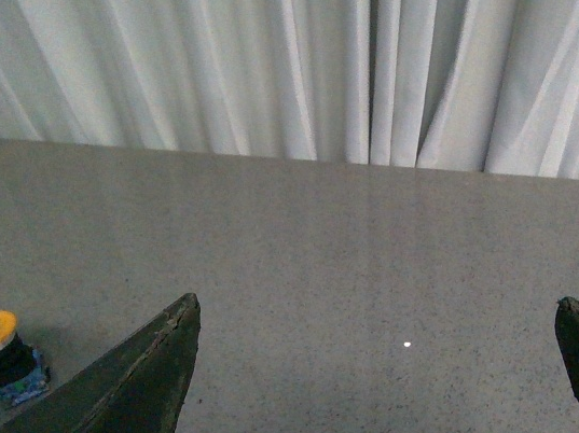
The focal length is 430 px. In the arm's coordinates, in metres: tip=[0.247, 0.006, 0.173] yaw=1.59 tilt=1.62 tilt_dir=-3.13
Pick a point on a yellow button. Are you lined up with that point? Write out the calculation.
Yellow button: pixel (5, 319)
Where the gripper would land if lowered straight down: below the image
Gap right in the image ≈ -0.277 m
Gap up in the image ≈ 0.179 m
Image right, in the arm's axes = (cos(yaw), sin(yaw)) = (cos(1.59), sin(1.59)) = (-0.019, 1.000)
Image up, in the arm's axes = (-sin(yaw), cos(yaw)) = (-1.000, -0.019)
Move = gap right × image right + gap up × image up = -0.277 × (-0.019, 1.000) + 0.179 × (-1.000, -0.019) = (-0.174, -0.280) m
Goal = tip + move = (0.247, 0.006) + (-0.174, -0.280) = (0.073, -0.274) m
Length of the move = √((-0.174)² + (-0.280)²) = 0.330 m
Lined up (within 0.02 m)? 0.330 ≥ 0.02, so no
